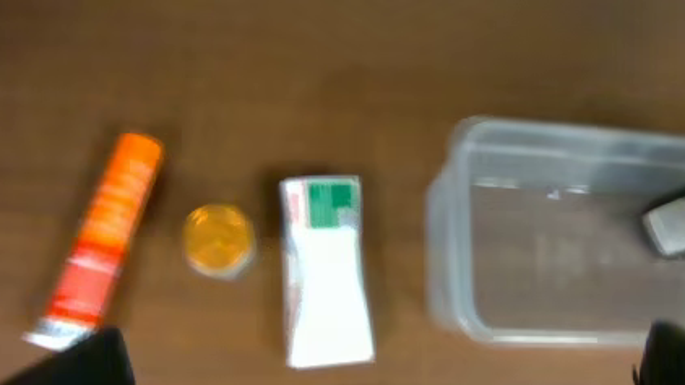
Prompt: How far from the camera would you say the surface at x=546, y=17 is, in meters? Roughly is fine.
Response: About 0.47 m from the camera.

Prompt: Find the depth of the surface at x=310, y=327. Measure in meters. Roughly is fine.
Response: About 0.34 m.

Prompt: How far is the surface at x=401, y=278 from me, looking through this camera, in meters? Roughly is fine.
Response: Somewhere near 0.39 m.

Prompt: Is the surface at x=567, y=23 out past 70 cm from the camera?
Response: nope

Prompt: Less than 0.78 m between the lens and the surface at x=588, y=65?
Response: yep

